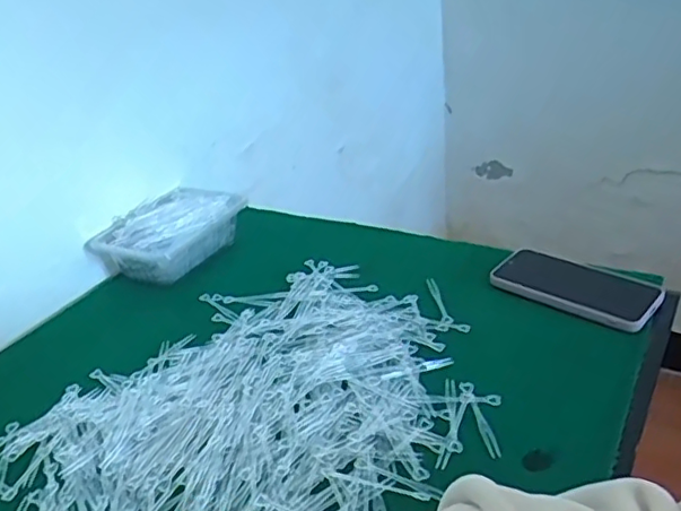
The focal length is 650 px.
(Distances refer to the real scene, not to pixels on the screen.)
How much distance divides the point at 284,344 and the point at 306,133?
698 mm

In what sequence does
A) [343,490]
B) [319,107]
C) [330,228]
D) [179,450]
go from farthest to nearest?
[319,107], [330,228], [179,450], [343,490]

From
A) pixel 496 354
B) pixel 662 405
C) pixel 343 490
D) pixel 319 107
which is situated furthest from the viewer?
pixel 662 405

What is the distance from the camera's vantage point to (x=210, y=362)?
623mm

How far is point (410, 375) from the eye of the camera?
58.3 centimetres

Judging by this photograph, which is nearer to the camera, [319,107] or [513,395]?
[513,395]

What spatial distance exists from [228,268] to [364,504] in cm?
41.3

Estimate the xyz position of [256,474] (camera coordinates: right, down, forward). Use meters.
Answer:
(-0.065, 0.169, 0.500)

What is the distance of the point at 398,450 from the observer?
509mm

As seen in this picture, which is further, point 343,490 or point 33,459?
point 33,459

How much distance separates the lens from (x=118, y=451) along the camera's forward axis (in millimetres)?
527

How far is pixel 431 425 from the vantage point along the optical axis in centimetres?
53.0

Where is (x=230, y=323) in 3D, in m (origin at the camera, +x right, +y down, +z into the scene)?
(-0.115, 0.072, 0.679)

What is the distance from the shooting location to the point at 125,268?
0.774m

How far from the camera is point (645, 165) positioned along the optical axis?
136.3 cm

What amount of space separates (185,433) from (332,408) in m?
0.127

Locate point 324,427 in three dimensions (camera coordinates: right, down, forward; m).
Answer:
(-0.013, 0.142, 0.535)

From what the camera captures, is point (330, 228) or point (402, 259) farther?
point (330, 228)

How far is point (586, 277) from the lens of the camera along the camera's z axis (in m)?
0.661

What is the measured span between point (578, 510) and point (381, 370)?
24.4 centimetres

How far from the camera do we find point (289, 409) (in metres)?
0.558

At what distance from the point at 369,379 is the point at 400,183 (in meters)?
1.058

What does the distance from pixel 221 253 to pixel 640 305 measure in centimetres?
50.5
